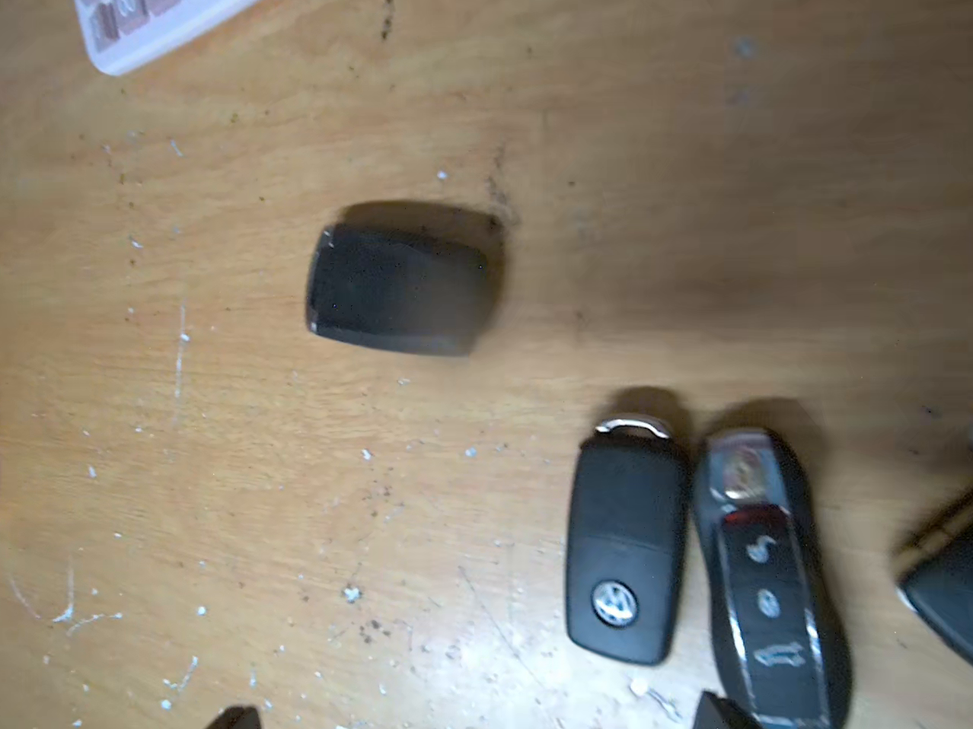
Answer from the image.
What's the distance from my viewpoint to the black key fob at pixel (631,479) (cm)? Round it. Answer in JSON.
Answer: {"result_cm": 14}
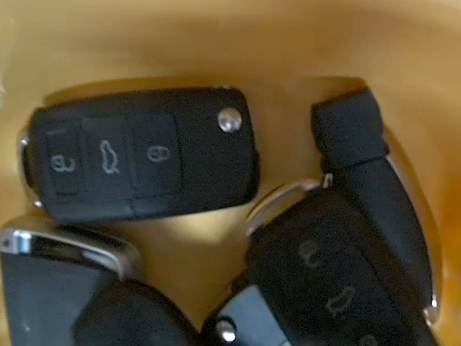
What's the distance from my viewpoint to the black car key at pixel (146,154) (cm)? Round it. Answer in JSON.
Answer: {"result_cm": 11}
